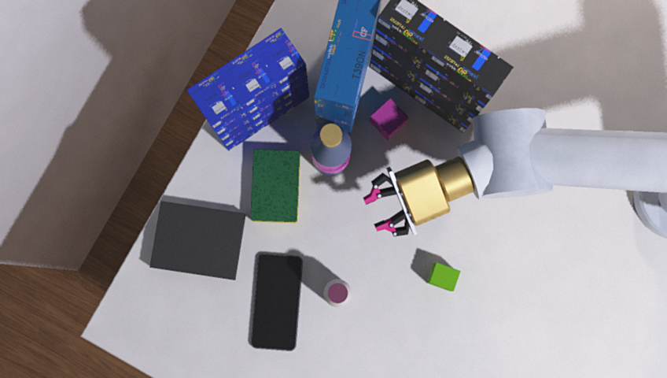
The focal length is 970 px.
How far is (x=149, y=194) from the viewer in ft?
8.132

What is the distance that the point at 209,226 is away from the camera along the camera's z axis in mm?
1521

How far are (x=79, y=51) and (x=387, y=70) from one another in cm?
55.7

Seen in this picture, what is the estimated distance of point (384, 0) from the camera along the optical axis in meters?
1.589

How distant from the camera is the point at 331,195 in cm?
155.5

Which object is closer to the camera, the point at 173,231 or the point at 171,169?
the point at 173,231

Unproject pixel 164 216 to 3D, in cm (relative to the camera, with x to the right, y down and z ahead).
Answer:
(-26.5, 4.3, 152.3)

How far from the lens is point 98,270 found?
8.063ft

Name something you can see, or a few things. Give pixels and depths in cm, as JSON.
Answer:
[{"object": "cube", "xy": [388, 119], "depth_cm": 152.4}, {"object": "block", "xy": [444, 276], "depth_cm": 149.5}]

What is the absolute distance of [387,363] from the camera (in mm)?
1526

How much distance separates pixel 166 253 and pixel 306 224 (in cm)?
22.5

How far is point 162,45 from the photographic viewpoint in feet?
6.988

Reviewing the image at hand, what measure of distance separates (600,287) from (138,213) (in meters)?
1.315

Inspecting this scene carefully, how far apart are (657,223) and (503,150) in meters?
0.332

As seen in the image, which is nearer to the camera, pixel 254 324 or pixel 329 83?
pixel 329 83

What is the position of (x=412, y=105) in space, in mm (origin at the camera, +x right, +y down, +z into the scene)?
(128, -134, 1571)

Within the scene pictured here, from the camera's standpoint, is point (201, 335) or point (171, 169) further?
point (171, 169)

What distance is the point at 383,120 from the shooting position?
60.00 inches
